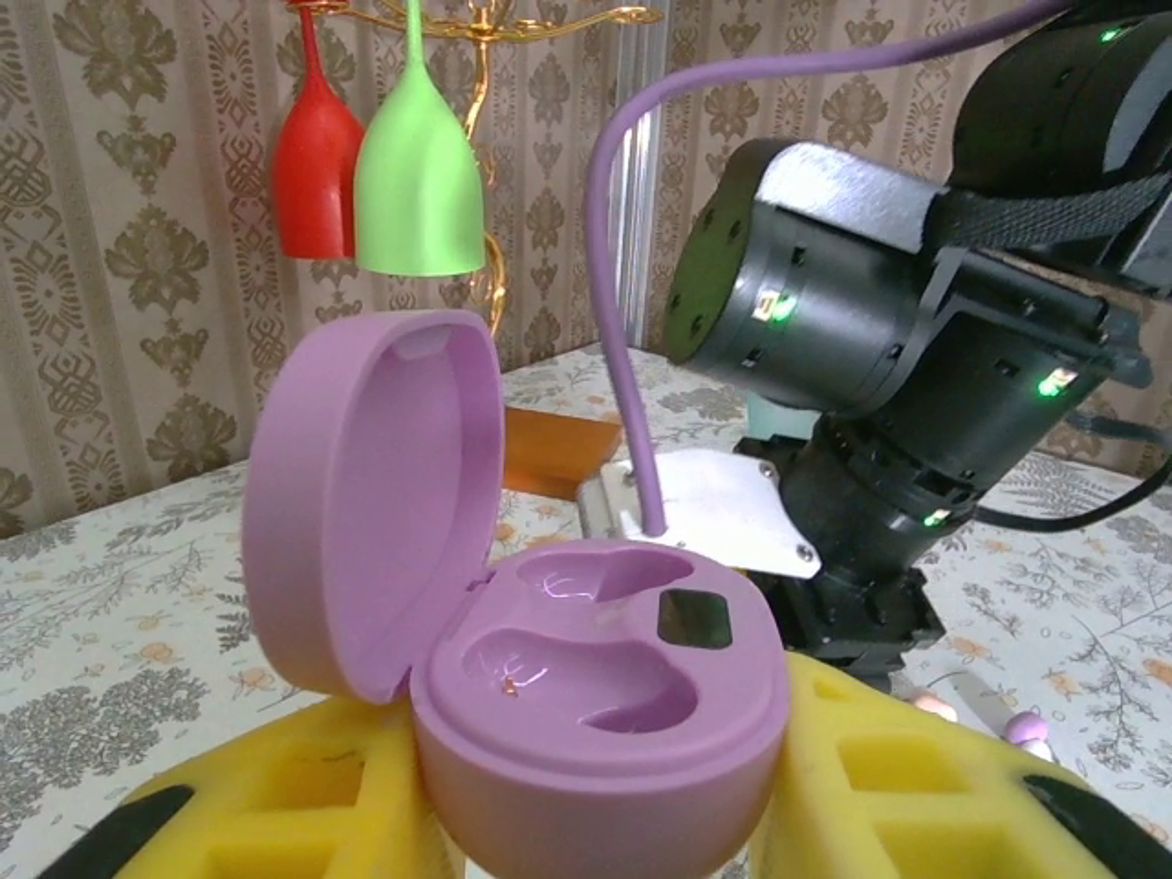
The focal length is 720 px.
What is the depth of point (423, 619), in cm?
8.6
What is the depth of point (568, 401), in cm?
73.5
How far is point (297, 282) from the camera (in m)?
0.586
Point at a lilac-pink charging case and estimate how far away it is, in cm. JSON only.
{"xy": [596, 746], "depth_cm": 6.0}
